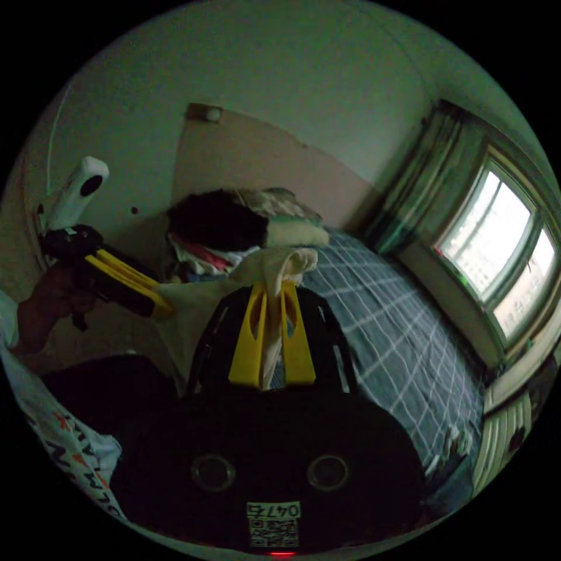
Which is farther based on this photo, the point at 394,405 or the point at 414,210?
the point at 414,210

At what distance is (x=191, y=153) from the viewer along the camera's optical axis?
0.674 meters

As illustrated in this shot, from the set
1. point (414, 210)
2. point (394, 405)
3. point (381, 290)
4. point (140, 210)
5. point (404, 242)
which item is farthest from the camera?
point (404, 242)

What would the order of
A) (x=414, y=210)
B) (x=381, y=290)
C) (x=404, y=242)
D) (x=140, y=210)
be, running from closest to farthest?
(x=140, y=210), (x=381, y=290), (x=414, y=210), (x=404, y=242)

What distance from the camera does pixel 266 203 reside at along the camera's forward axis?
842mm

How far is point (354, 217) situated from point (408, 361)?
1.538 metres

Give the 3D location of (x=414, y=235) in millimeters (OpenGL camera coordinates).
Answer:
(1594, 589, -1507)

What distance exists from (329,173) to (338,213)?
466mm

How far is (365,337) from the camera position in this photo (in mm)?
667

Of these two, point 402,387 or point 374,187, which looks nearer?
point 402,387

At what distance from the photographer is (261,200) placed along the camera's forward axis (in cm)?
84.6

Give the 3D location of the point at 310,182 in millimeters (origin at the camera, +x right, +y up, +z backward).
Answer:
(242, 806, -1143)

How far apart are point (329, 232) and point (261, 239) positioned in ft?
3.156

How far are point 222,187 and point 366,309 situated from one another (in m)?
1.130

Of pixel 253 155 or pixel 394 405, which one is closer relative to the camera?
pixel 394 405

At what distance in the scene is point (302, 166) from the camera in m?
1.014

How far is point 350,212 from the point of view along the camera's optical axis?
157.2 centimetres

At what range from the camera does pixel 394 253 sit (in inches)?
68.84

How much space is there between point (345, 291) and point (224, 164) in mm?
1025

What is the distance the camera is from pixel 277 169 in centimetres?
96.2

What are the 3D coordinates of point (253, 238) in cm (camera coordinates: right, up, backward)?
(-10.7, 19.4, -66.0)

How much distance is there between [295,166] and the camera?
99.1 cm

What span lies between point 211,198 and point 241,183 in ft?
1.447
